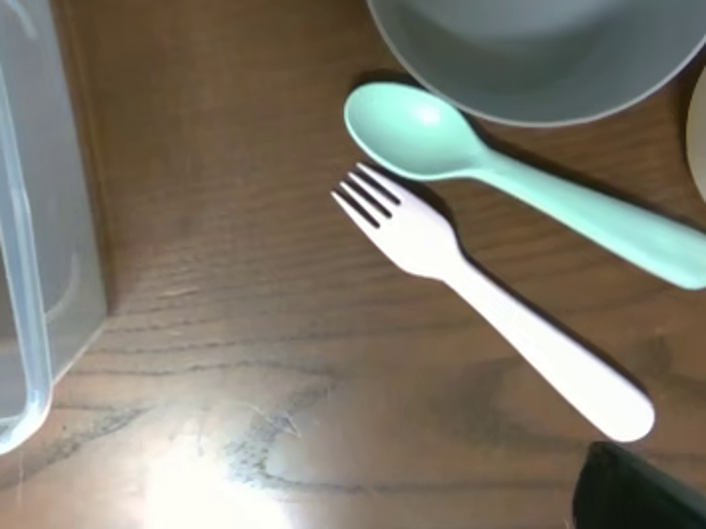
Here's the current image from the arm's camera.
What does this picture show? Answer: A pale fork and a mint-green spoon lie on a brown wood-grain surface, with a grey bowl above them and a clear plastic container on the left.
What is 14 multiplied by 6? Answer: 14 multiplied by 6 is 84.
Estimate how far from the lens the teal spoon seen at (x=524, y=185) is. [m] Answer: 0.261 m.
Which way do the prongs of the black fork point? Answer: The fork is pale pinkish-white; its prongs point up-left.
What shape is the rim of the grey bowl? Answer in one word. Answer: Round
